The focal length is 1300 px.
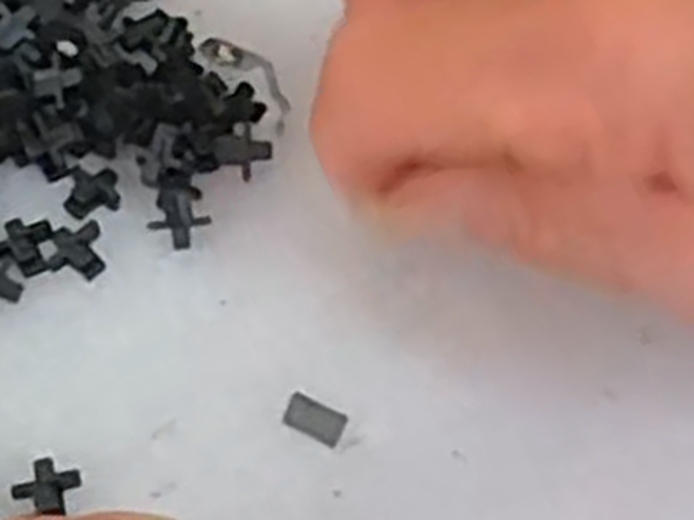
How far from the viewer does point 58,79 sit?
0.740ft

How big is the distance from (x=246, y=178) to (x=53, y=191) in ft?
0.114

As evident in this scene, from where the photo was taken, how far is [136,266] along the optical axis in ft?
0.739

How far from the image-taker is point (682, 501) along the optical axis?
224 mm

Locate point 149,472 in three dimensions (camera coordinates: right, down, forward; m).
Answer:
(-0.033, 0.035, 0.214)

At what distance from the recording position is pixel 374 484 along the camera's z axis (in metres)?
0.219

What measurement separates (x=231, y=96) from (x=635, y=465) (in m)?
0.095

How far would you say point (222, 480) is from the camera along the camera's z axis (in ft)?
0.707

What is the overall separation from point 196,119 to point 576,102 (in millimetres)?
90

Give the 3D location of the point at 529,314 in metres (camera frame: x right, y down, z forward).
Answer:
(0.032, 0.009, 0.232)

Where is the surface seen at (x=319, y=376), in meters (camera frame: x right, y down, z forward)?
(-0.005, 0.020, 0.224)

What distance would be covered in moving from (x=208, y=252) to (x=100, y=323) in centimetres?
2.3

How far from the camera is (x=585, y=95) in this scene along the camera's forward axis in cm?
16.3

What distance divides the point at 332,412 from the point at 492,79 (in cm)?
7.2

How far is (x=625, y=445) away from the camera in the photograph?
8.88 inches

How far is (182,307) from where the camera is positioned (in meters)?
0.225

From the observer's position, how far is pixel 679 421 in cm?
22.9
